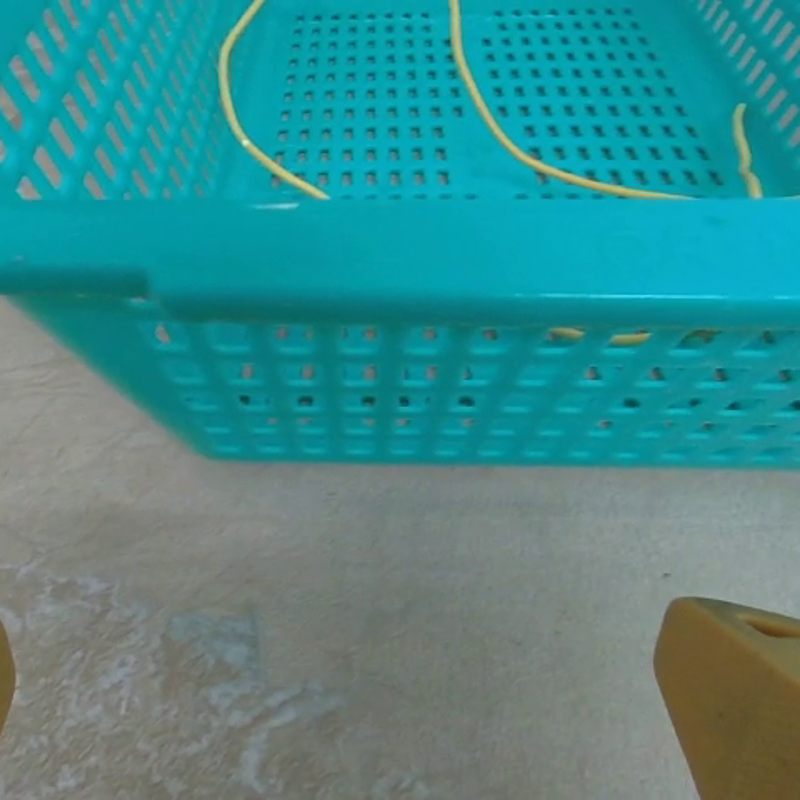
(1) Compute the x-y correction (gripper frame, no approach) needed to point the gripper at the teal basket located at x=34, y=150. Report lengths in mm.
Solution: 60 mm left, 59 mm up
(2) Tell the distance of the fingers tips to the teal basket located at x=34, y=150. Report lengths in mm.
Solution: 110 mm
